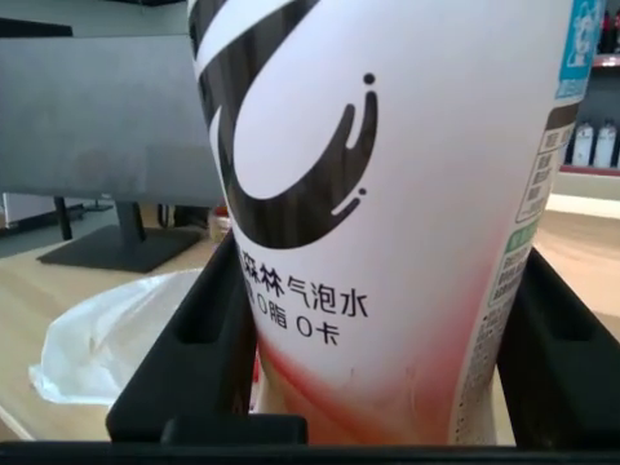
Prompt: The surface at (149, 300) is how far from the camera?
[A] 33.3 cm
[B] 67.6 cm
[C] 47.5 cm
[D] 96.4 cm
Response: [C]

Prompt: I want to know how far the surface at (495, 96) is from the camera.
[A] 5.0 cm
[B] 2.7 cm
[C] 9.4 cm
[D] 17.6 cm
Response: [A]

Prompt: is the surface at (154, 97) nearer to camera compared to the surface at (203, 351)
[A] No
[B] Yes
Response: [A]

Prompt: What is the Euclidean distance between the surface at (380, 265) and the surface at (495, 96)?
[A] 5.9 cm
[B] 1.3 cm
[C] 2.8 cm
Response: [C]

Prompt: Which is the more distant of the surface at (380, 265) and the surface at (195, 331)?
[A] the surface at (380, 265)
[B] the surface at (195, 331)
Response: [B]

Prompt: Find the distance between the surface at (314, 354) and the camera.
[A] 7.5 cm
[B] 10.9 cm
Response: [A]

